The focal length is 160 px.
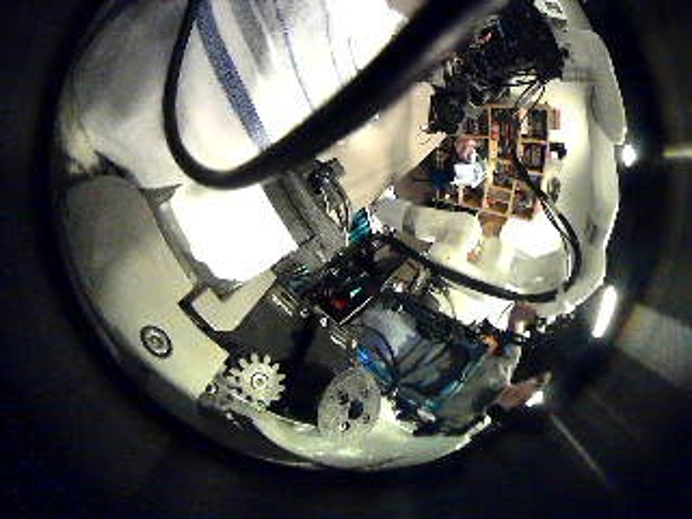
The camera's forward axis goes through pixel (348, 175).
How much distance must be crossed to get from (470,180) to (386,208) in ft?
4.548

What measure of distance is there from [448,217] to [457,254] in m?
0.107

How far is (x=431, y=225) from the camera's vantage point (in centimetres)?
38.3

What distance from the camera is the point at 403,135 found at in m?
0.452

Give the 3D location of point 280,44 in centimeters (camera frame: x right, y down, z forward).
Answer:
(-11.1, -21.3, 20.7)

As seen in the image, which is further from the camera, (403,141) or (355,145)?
(403,141)

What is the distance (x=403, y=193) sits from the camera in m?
1.857

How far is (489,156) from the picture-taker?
1666mm

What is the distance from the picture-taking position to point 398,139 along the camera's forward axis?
17.35 inches

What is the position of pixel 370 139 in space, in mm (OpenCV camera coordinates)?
(52, -83, 376)

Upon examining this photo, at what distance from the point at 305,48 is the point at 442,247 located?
478mm

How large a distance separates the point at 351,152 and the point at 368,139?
0.058 m

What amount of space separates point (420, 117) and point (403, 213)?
1.031 ft

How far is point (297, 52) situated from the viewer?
22.6cm

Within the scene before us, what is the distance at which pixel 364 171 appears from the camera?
1.242ft

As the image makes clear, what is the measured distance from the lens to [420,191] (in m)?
2.110

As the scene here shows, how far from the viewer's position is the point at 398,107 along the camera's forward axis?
423mm

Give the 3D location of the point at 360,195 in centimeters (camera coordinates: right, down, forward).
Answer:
(2.7, 4.9, 38.2)

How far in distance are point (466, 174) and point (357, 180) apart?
1481 mm
